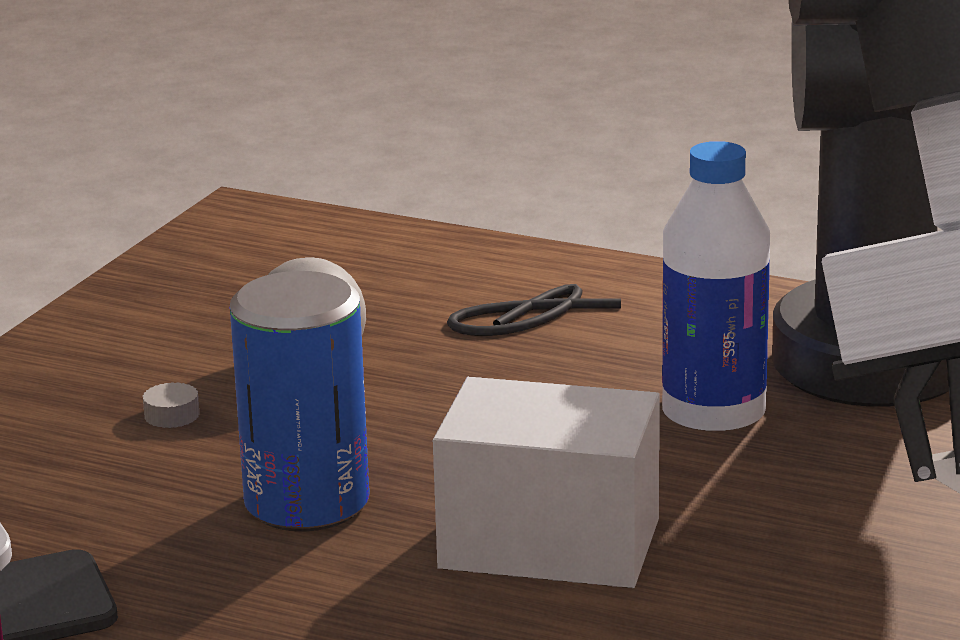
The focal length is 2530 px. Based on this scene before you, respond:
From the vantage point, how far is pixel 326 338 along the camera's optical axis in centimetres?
126.5

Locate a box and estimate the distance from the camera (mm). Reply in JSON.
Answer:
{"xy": [547, 481], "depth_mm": 1236}

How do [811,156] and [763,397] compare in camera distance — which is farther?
[811,156]

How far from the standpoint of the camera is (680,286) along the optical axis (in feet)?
4.51

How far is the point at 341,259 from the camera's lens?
5.348ft

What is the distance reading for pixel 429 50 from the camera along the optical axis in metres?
4.08

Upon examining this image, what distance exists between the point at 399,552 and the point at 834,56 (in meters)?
0.35

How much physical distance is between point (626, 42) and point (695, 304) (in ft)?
9.04

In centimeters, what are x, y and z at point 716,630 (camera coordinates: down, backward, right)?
(14.9, -121.4, 11.3)

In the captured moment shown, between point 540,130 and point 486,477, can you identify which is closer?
point 486,477

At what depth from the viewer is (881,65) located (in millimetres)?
896

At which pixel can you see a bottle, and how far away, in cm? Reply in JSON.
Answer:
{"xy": [715, 297], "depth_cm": 136.7}

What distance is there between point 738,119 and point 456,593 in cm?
257.2

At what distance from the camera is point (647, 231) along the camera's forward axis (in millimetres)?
3379

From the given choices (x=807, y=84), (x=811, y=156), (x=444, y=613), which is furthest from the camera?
(x=811, y=156)

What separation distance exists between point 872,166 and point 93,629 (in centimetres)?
49.2

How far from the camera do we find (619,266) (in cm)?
160.9

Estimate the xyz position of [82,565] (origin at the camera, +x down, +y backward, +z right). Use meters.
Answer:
(0.123, -1.269, -0.199)

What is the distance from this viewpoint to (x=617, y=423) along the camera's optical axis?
1.25 m
